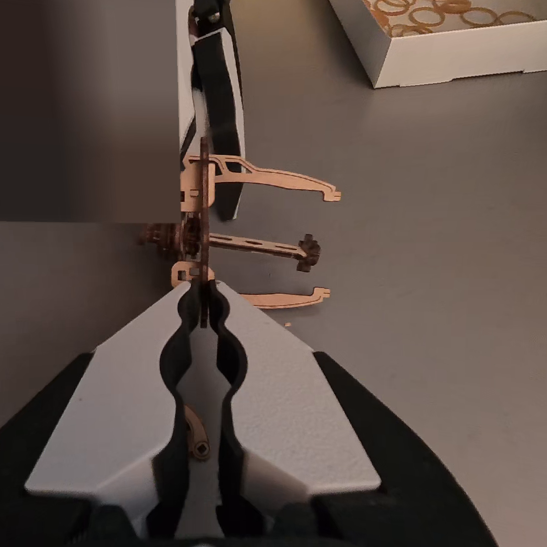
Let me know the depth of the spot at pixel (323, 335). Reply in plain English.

Roughly 189 mm from the viewpoint.

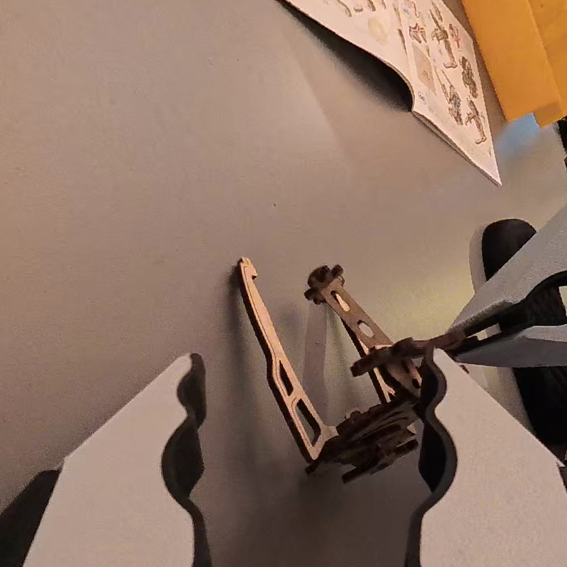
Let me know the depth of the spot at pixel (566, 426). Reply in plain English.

Roughly 377 mm from the viewpoint.

